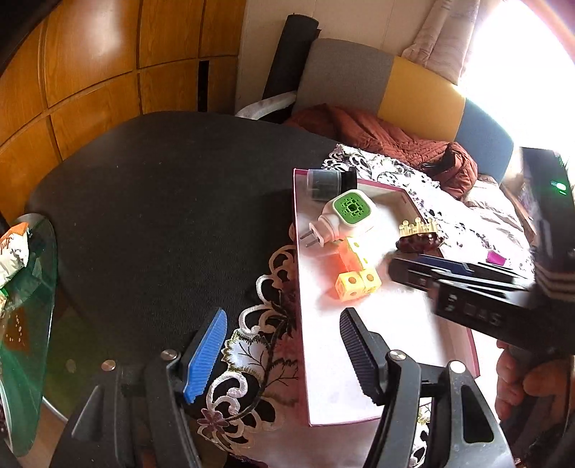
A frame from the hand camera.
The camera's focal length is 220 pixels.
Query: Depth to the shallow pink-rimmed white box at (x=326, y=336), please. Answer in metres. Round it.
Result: 0.18 m.
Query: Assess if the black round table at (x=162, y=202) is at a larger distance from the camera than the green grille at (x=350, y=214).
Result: Yes.
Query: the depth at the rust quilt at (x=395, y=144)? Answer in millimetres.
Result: 644 mm.
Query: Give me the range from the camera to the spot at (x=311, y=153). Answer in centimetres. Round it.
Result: 40 cm.
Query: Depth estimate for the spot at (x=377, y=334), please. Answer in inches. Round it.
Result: 4 in.
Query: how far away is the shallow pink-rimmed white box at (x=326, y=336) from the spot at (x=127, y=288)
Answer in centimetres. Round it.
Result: 20 cm.
